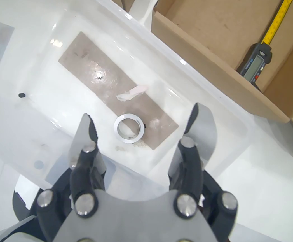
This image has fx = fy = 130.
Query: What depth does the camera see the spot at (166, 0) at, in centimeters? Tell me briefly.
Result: Approximately 14.8 cm.
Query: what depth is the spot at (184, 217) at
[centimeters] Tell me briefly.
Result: Somewhere near 5.6 cm.
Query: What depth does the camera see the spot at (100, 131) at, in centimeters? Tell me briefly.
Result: Around 22.6 cm.
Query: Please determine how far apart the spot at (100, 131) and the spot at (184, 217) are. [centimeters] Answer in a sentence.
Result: It's about 19.5 cm.
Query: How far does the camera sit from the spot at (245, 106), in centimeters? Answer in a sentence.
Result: I'd say 20.6 cm.
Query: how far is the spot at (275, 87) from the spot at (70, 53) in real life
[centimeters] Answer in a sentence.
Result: That's roughly 32.2 cm.
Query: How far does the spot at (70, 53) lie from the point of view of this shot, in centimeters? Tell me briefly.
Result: Roughly 19.2 cm.
